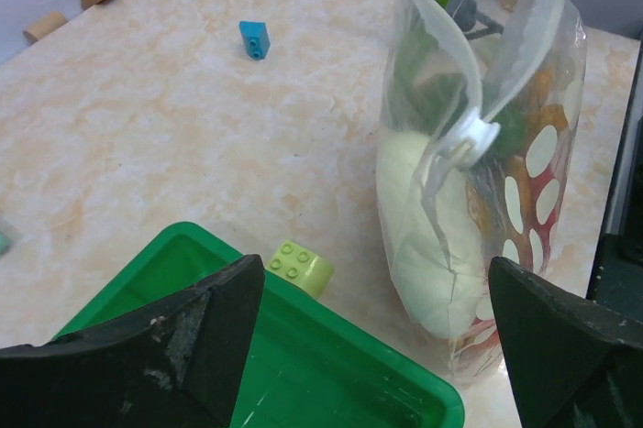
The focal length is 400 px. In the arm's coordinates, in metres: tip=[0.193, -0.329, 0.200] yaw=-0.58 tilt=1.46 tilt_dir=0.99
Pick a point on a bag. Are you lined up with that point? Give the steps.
Bag: pixel (464, 186)
Going straight down, the gripper lands at: (374, 355)
Gap right in the picture ≈ 0.042 m
Gap up in the picture ≈ 0.045 m
Picture right, in the arm's axes = (cos(yaw), sin(yaw)) = (cos(-0.58), sin(-0.58)) = (0.836, -0.548)
Picture up, in the arm's axes = (-sin(yaw), cos(yaw)) = (0.548, 0.836)
Move = gap right · picture right + gap up · picture up = 0.042 · (0.836, -0.548) + 0.045 · (0.548, 0.836) = (0.060, 0.015) m
Goal = tip + move = (0.193, -0.329) + (0.060, 0.015) = (0.253, -0.314) m
Length of the move = √(0.060² + 0.015²) = 0.062 m
Lined up (within 0.02 m)? 0.062 ≥ 0.02, so no
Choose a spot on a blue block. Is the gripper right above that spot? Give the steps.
Blue block: pixel (253, 28)
Going straight down, the gripper lands at: (374, 355)
Gap right in the picture ≈ -0.146 m
Gap up in the picture ≈ 0.385 m
Picture right, in the arm's axes = (cos(yaw), sin(yaw)) = (cos(-0.58), sin(-0.58)) = (0.836, -0.548)
Picture up, in the arm's axes = (-sin(yaw), cos(yaw)) = (0.548, 0.836)
Move = gap right · picture right + gap up · picture up = -0.146 · (0.836, -0.548) + 0.385 · (0.548, 0.836) = (0.089, 0.402) m
Goal = tip + move = (0.193, -0.329) + (0.089, 0.402) = (0.282, 0.073) m
Length of the move = √(0.089² + 0.402²) = 0.412 m
Lined up (within 0.02 m)? 0.412 ≥ 0.02, so no
